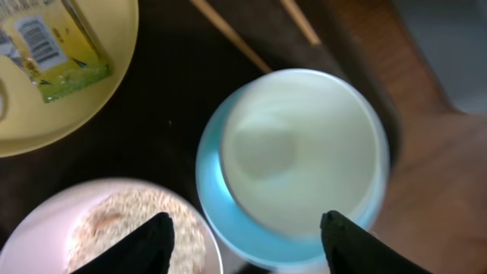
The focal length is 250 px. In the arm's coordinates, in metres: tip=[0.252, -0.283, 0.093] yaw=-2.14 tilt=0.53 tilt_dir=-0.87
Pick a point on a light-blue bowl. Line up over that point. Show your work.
Light-blue bowl: at (272, 251)
Going straight down, the gripper lands at: (227, 194)
Offset right in the image ≈ 0.027 m
Offset up in the image ≈ -0.034 m
Image right, in the arm's axes = (cos(yaw), sin(yaw)) = (cos(-2.14), sin(-2.14)) = (-0.539, -0.842)
Image up, in the arm's axes = (-sin(yaw), cos(yaw)) = (0.842, -0.539)
Move = offset right × image right + offset up × image up = 0.027 × (-0.539, -0.842) + (-0.034) × (0.842, -0.539) = (-0.043, -0.004) m
Target = tip + move = (0.252, -0.283) + (-0.043, -0.004) = (0.209, -0.287) m
Length of the move = √((-0.043)² + (-0.004)²) = 0.043 m
Lined up before the move (within 0.02 m)? 0.043 ≥ 0.02, so no
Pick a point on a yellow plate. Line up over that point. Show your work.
Yellow plate: at (36, 122)
Going straight down, the gripper lands at: (227, 194)
Offset right in the image ≈ -0.127 m
Offset up in the image ≈ 0.047 m
Image right, in the arm's axes = (cos(yaw), sin(yaw)) = (cos(-2.14), sin(-2.14)) = (-0.539, -0.842)
Image up, in the arm's axes = (-sin(yaw), cos(yaw)) = (0.842, -0.539)
Move = offset right × image right + offset up × image up = -0.127 × (-0.539, -0.842) + 0.047 × (0.842, -0.539) = (0.108, 0.082) m
Target = tip + move = (0.252, -0.283) + (0.108, 0.082) = (0.360, -0.201) m
Length of the move = √(0.108² + 0.082²) = 0.136 m
Lined up before the move (within 0.02 m)? 0.136 ≥ 0.02, so no
